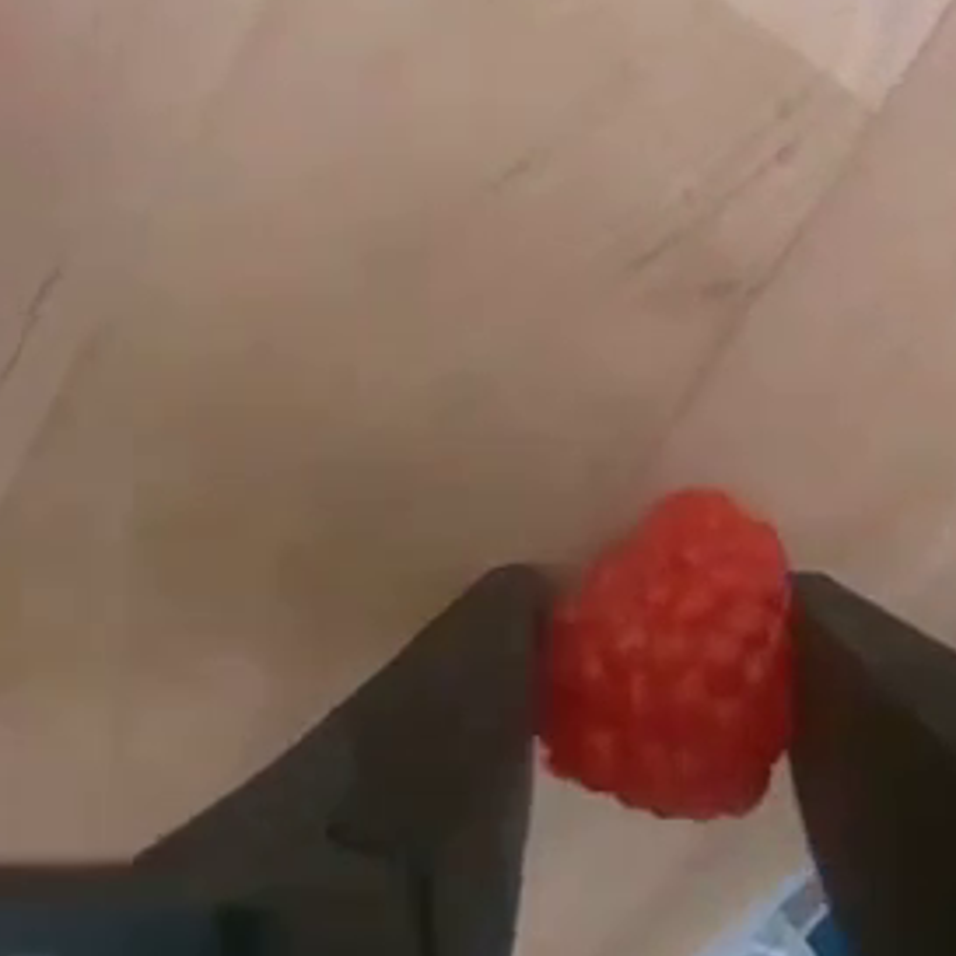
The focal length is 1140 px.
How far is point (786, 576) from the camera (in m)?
0.099
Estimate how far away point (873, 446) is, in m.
0.105
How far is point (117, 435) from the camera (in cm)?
9.6
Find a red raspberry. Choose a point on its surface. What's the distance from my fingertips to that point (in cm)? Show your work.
Where the fingertips would meet: pixel (632, 622), depth ≈ 10.9 cm
Red raspberry: pixel (670, 635), depth ≈ 9.8 cm
Ahead = object depth − fingertip depth = 9.8 − 10.9 = -1.1 cm
Right of the fingertips ≈ 0.2 cm
Down from the fingertips ≈ -0.1 cm
Total distance = √(ahead² + right² + down²) = √((-1.1)² + 0.2² + (-0.1)²) = 1.1 cm
